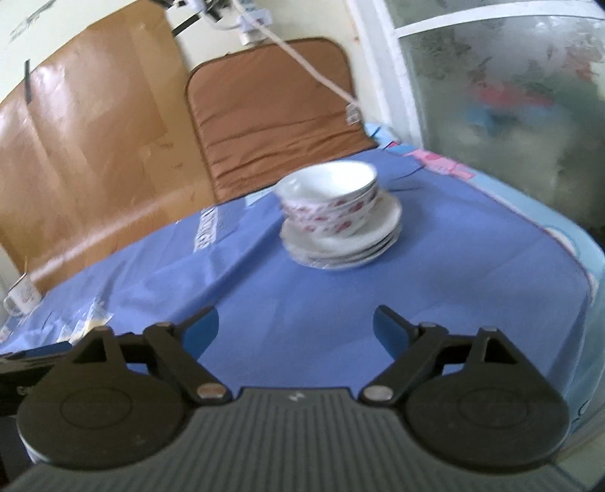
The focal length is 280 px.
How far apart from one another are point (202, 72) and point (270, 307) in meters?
0.500

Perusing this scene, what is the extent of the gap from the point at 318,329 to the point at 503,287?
14.8 cm

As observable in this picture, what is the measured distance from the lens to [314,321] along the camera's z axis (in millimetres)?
215

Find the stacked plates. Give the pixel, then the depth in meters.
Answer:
[342, 242], 0.235 meters

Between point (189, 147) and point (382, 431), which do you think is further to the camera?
point (189, 147)

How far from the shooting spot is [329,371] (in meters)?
0.175

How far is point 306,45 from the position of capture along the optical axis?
500 mm

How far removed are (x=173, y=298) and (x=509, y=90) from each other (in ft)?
1.837

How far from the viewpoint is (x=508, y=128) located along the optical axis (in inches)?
13.40

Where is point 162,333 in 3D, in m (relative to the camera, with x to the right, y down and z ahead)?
(-0.043, 0.029, 0.082)

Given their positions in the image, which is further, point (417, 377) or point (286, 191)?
point (286, 191)

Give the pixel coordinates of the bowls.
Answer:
[329,197]

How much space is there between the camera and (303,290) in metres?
0.247

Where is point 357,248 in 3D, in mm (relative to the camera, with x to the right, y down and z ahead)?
(51, 4, 225)

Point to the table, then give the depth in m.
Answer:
(265,303), 0.249 m

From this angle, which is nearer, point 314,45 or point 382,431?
point 382,431

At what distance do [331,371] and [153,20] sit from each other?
68.2 cm

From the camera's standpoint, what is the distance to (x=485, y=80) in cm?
33.0

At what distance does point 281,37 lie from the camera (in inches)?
19.64

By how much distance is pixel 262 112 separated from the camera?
54.9cm
